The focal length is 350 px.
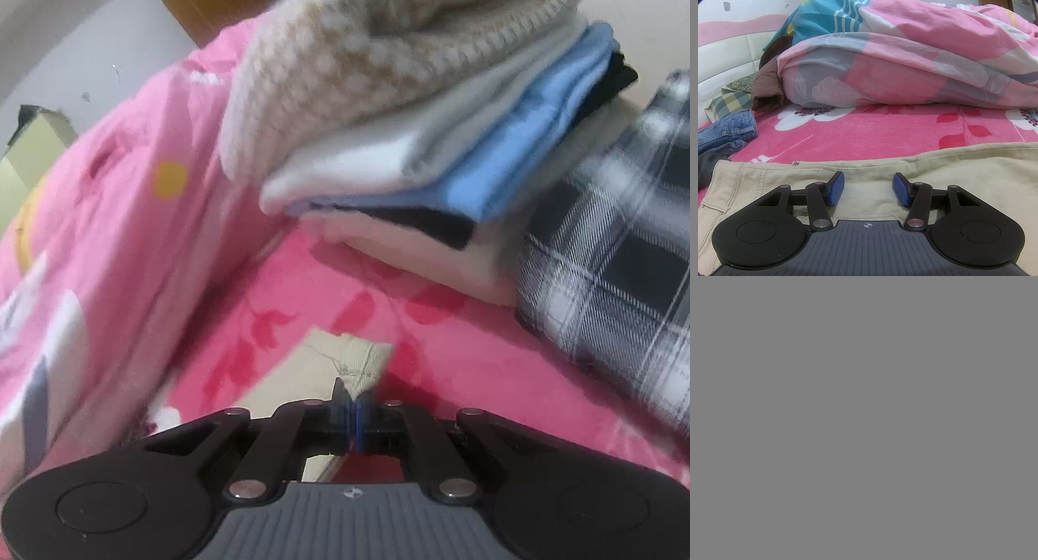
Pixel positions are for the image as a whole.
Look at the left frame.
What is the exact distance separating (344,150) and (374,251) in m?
0.167

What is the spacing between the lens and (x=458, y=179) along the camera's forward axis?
0.433ft

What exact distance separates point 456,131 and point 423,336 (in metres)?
0.139

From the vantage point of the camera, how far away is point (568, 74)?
144 millimetres

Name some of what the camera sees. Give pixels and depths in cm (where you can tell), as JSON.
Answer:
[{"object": "beige trouser leg", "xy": [341, 359]}, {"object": "plaid garment", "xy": [646, 234], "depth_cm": 9.4}]

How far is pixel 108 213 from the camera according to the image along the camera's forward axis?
366 mm

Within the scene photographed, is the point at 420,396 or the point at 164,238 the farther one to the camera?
the point at 164,238

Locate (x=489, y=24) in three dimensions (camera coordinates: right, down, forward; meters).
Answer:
(0.067, -0.122, 0.129)

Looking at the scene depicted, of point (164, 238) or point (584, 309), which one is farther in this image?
point (164, 238)

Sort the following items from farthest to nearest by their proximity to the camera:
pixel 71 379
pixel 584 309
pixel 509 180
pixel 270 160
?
pixel 71 379
pixel 270 160
pixel 509 180
pixel 584 309

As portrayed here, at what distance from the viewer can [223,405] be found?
0.307m

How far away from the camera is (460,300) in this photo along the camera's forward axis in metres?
0.235

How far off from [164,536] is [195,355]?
403 mm

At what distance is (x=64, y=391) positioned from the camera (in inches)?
11.78

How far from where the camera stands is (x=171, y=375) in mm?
404

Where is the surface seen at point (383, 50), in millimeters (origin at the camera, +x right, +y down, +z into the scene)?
(14, -85, 114)

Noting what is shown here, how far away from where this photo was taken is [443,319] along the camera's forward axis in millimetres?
231
